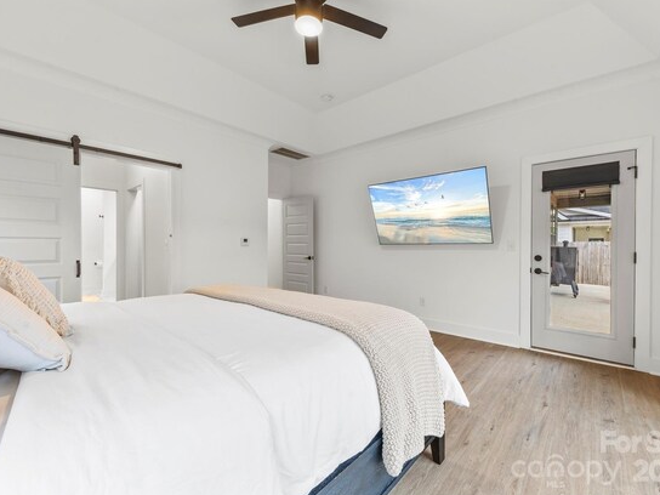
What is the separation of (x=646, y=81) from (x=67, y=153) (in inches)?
200

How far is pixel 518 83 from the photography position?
3085 mm

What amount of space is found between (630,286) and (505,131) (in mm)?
1897

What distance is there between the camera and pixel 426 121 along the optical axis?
148 inches

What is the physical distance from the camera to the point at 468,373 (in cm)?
278

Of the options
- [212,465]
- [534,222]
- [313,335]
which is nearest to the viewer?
[212,465]

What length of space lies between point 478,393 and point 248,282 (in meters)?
2.95

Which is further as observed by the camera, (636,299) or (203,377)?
(636,299)

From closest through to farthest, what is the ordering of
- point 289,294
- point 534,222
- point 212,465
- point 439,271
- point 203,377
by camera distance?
point 212,465 < point 203,377 < point 289,294 < point 534,222 < point 439,271

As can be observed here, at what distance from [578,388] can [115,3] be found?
4.74m

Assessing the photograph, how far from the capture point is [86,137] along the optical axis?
299 cm

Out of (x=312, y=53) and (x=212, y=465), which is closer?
(x=212, y=465)

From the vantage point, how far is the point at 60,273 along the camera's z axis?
9.53ft

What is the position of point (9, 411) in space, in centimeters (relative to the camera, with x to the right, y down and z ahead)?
(-75, 38, 78)

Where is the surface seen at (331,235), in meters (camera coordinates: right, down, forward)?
(0.04, -0.19, 5.31)

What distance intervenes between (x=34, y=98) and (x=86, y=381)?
2991mm

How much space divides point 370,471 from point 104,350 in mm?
1107

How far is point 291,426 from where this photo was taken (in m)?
0.96

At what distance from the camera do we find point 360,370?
123cm

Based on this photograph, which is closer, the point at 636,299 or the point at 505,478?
the point at 505,478

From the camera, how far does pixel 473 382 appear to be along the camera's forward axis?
2.58m

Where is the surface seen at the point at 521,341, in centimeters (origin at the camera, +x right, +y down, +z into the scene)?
(202, 99, 338)

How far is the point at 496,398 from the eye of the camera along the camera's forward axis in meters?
2.31
